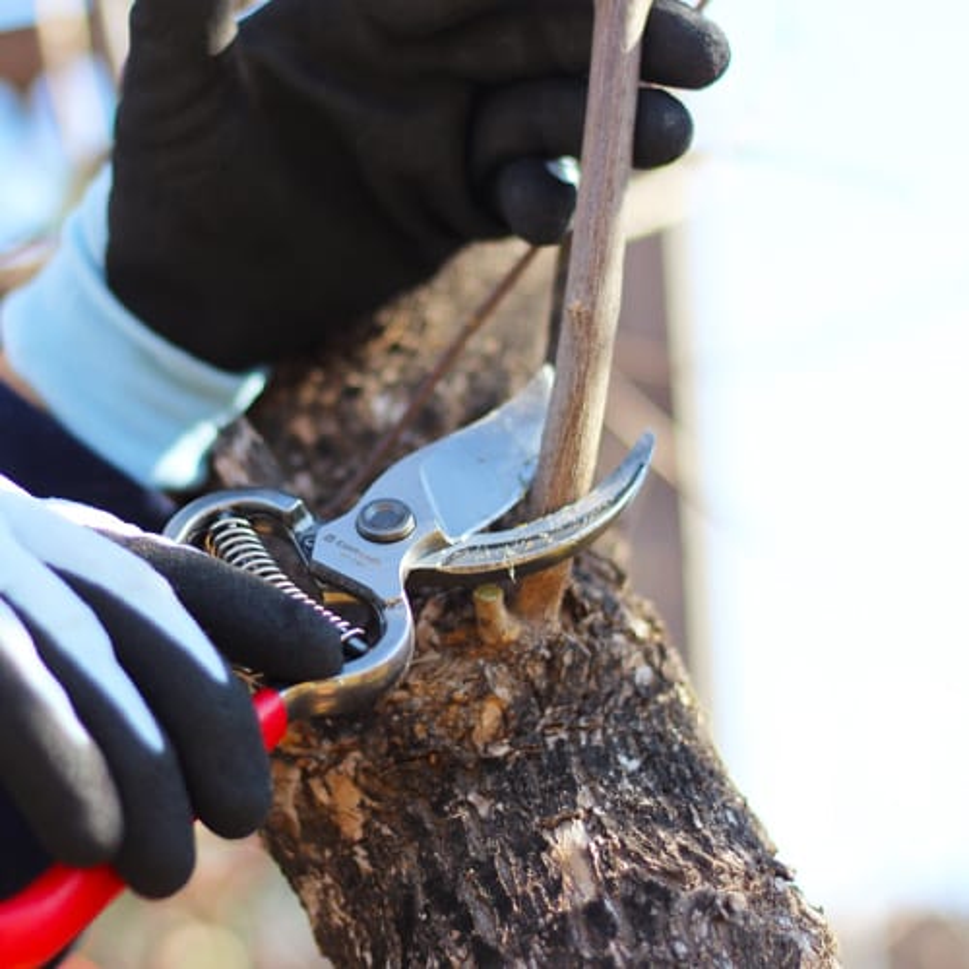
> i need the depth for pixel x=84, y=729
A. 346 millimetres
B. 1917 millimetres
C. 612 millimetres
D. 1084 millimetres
A
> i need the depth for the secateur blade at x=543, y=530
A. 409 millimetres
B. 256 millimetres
A
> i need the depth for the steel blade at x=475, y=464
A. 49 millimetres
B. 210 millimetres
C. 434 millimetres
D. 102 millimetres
C
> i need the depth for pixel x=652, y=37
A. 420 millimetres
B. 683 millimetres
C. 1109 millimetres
A
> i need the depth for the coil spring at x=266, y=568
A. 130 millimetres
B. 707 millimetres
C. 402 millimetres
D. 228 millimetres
C
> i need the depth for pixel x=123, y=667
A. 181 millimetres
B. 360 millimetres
B
